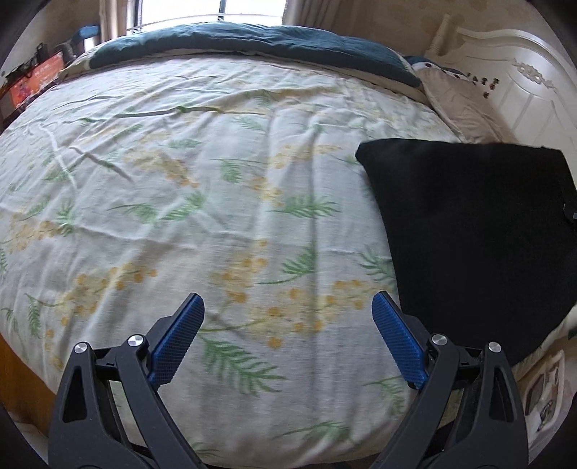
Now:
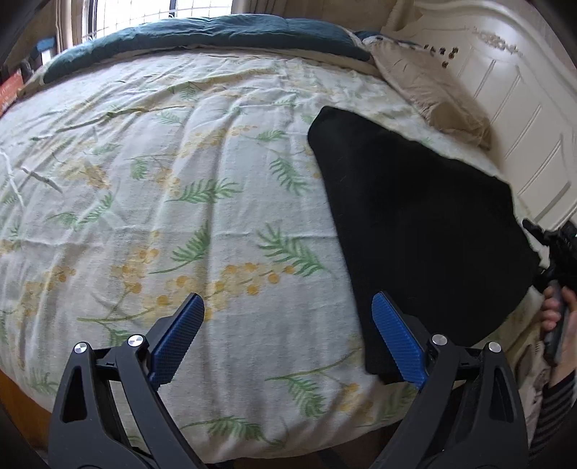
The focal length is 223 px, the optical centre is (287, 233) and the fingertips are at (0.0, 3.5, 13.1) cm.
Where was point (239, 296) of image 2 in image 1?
[348, 309]
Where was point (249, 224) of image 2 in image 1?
[352, 244]
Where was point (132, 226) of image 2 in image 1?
[233, 232]
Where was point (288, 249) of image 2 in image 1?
[384, 270]
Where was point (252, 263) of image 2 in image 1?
[357, 280]
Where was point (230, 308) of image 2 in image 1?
[340, 320]
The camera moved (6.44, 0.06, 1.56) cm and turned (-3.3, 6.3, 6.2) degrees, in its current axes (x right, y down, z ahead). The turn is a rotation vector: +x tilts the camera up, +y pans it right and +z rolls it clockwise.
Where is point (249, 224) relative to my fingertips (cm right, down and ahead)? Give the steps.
Match in image 1: (352, 244)
Lens distortion: small
Without the rotation = (352, 244) rotated by (3.3, -6.3, -6.2) degrees = (326, 225)
Parallax in x = 326 - 249 = 77 px
Pixels from centre = 326 - 287 = 39 px
Depth = (focal length * move right - pixels from centre * move ahead) / parallax = (223 * 6.44 - 39 * 1.56) / 77 = (1436.12 - 60.84) / 77 = 1375.28 / 77 = 17.9 cm
Right of the camera = (x - centre x) * depth / focal length = (249 - 287) * 17.9 / 223 = -3.1 cm
Down from the camera = (y - centre y) * depth / focal length = (224 - 233) * 17.9 / 223 = -0.7 cm
From the fingertips = (right, down, depth) - fingertips = (-3.1, -0.7, 17.9) - (0.0, 3.5, 13.1) = (-3.1, -4.2, 4.8) cm
If I closed now, would that point be between the fingertips? no
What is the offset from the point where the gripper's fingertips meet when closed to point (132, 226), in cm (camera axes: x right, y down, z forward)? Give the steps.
Match in image 1: (233, 232)
Lens distortion: too large to triangulate
Estimated depth: about 14.8 cm
Right of the camera: about -12.5 cm
Down from the camera: about -0.6 cm
From the fingertips = (right, down, depth) - fingertips = (-12.5, -0.6, 14.8) - (0.0, 3.5, 13.1) = (-12.5, -4.1, 1.7) cm
If I closed now, would that point be between the fingertips? no
